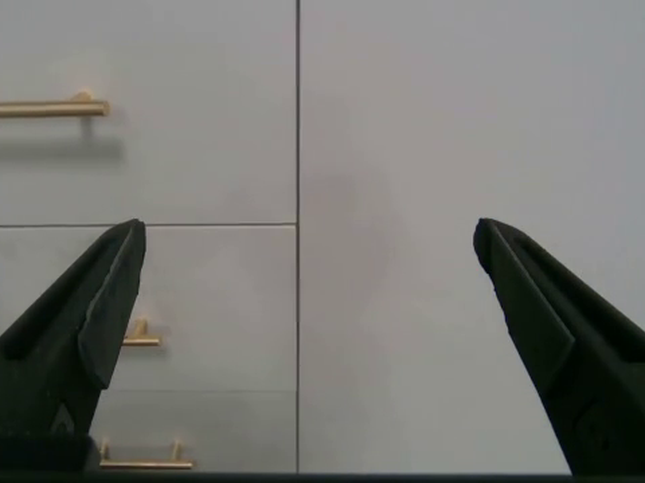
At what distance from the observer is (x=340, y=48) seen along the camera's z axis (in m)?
0.288

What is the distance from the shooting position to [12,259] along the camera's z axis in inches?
14.44

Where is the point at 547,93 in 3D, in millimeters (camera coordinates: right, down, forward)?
(157, -105, 323)

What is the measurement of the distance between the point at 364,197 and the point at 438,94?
95 mm

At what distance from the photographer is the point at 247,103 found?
0.993ft

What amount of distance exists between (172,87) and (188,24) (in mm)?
43

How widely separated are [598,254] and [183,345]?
414 millimetres

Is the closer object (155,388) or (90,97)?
(90,97)

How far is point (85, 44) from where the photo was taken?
0.267 meters

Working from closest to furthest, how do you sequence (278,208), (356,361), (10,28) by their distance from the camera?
(10,28) < (278,208) < (356,361)

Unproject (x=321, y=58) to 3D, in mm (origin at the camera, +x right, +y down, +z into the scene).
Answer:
(-1, -121, 290)

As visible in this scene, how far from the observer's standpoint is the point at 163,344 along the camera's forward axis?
45.2cm

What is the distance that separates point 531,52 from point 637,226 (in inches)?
8.12

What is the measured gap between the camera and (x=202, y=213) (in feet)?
1.170

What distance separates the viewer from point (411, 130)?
330 mm

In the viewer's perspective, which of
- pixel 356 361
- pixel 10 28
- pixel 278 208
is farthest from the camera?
pixel 356 361

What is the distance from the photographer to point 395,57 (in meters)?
0.295

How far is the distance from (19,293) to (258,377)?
0.265m

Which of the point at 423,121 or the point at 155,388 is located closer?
the point at 423,121

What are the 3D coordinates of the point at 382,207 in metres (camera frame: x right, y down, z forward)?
(0.048, -0.029, 0.370)

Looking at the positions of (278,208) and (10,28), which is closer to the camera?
(10,28)

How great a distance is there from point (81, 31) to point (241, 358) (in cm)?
34.6

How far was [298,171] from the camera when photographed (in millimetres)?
340
